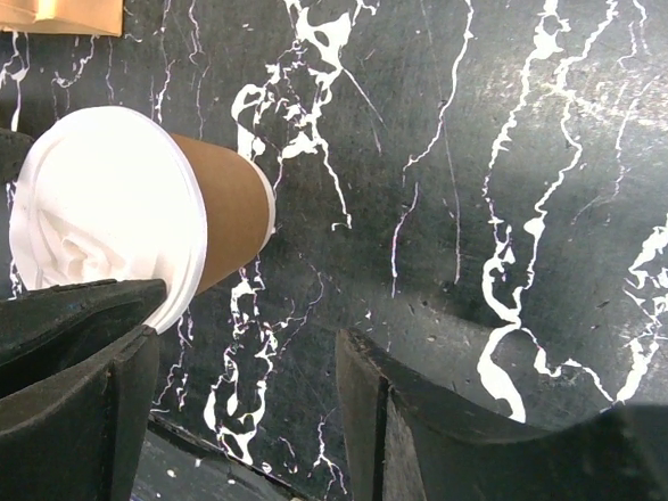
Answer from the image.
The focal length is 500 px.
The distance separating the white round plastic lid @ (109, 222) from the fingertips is seventy millimetres.
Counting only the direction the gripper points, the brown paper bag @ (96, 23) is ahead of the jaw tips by one hundred ninety-nine millimetres.
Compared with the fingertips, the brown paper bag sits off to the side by eighty-five millimetres to the left.
